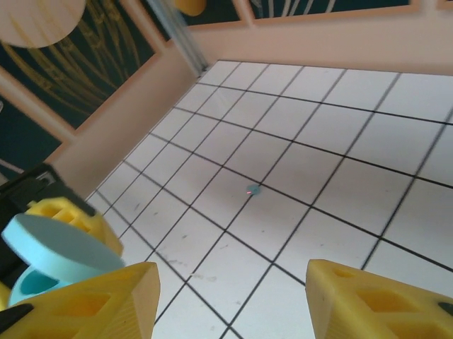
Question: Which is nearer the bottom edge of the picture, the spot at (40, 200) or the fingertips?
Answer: the fingertips

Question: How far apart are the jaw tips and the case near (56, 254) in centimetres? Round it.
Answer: 7 centimeters

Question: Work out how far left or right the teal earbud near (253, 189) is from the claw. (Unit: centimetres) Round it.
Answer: right by 4 centimeters

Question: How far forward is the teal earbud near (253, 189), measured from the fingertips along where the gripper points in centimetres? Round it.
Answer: 34 centimeters

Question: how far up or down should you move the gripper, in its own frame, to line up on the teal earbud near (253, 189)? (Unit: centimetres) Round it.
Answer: down by 17 centimeters

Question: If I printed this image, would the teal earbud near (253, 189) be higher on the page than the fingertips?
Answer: yes

